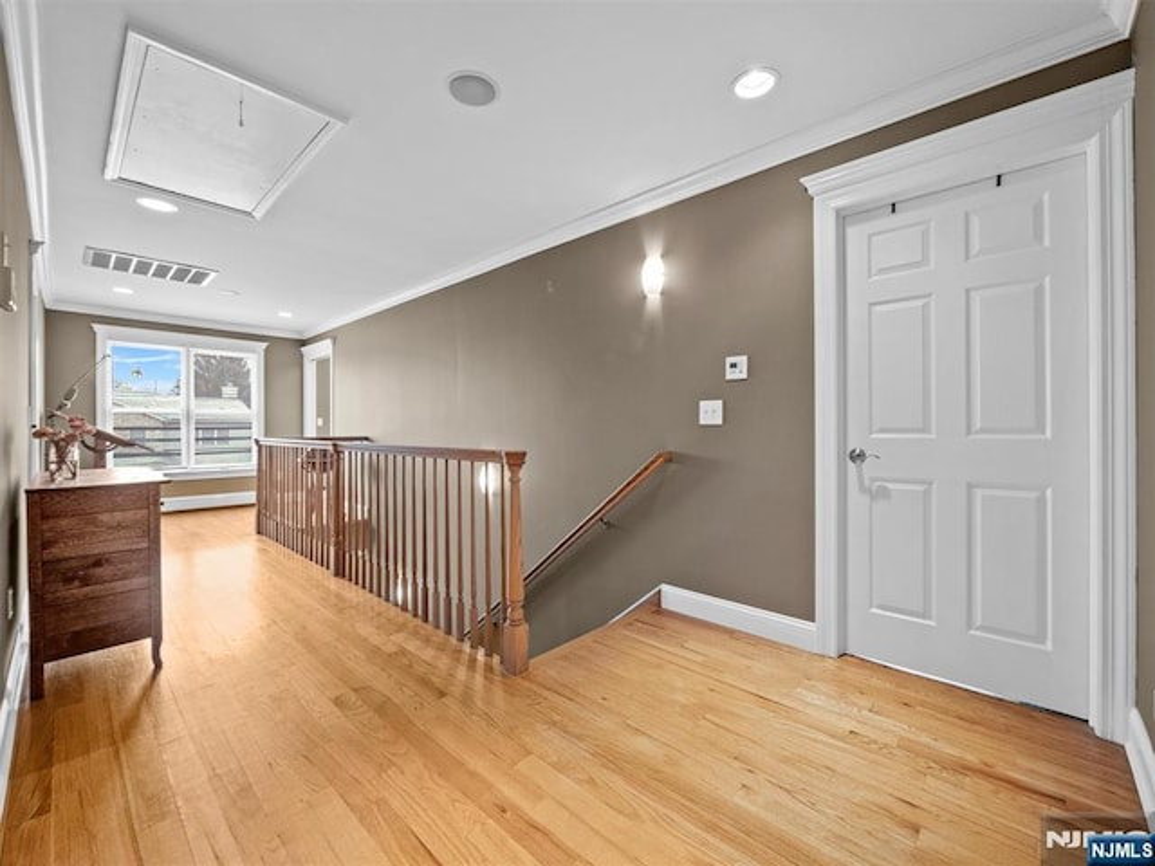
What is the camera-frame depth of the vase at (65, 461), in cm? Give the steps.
Opposite edges: (60, 440), (60, 481)
Actual size parallel to the image plane ~ 19.0 cm
Size in pixels = 481 - 440 = 41 px
Focal length ~ 520 px
Distance from the camera = focal length * actual size / size in pixels = 520 * 19.0 / 41 = 241.0 cm
